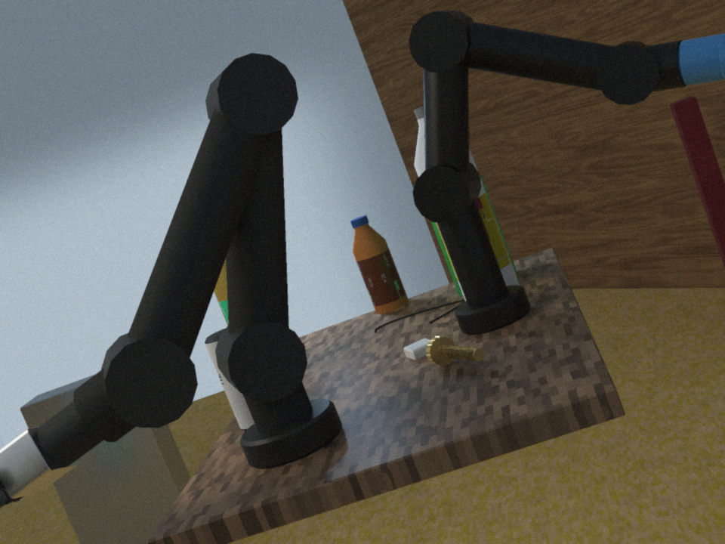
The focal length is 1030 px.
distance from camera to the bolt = 1.28 m
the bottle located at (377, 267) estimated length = 0.17 m
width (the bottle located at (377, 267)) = 0.06 m
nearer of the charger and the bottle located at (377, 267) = the charger
